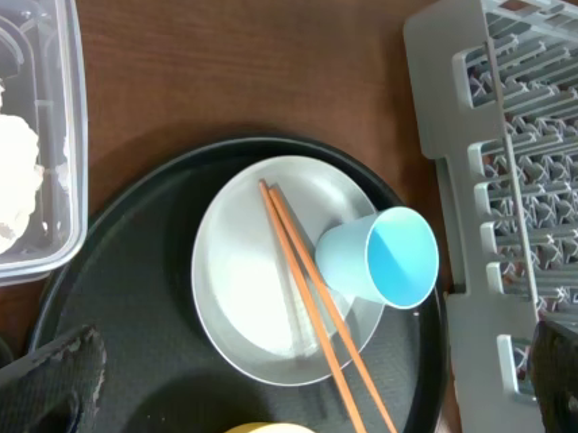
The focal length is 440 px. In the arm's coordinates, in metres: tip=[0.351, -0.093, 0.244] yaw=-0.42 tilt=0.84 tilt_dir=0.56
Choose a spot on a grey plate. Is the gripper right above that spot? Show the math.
Grey plate: pixel (253, 314)
Spot straight below the gripper: (128, 301)
Gap right in the picture: about 0.095 m
Gap up in the picture: about -0.011 m
Picture right, in the arm's axes = (cos(yaw), sin(yaw)) = (cos(-0.42), sin(-0.42)) = (0.913, -0.408)
Picture up, in the arm's axes = (-sin(yaw), cos(yaw)) = (0.408, 0.913)
Move = gap right * picture right + gap up * picture up = 0.095 * (0.913, -0.408) + (-0.011) * (0.408, 0.913) = (0.082, -0.049) m
Goal = tip + move = (0.351, -0.093) + (0.082, -0.049) = (0.433, -0.142) m
Length of the move = sqrt(0.082^2 + (-0.049)^2) = 0.096 m
Lined up (within 0.02 m)? 0.096 >= 0.02, so no
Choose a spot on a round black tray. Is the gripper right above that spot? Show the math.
Round black tray: pixel (174, 391)
Spot straight below the gripper: (128, 301)
Gap right in the picture: about 0.038 m
Gap up in the picture: about -0.064 m
Picture right, in the arm's axes = (cos(yaw), sin(yaw)) = (cos(-0.42), sin(-0.42)) = (0.913, -0.408)
Picture up, in the arm's axes = (-sin(yaw), cos(yaw)) = (0.408, 0.913)
Move = gap right * picture right + gap up * picture up = 0.038 * (0.913, -0.408) + (-0.064) * (0.408, 0.913) = (0.009, -0.074) m
Goal = tip + move = (0.351, -0.093) + (0.009, -0.074) = (0.360, -0.167) m
Length of the move = sqrt(0.009^2 + (-0.074)^2) = 0.075 m
Lined up (within 0.02 m)? 0.075 >= 0.02, so no
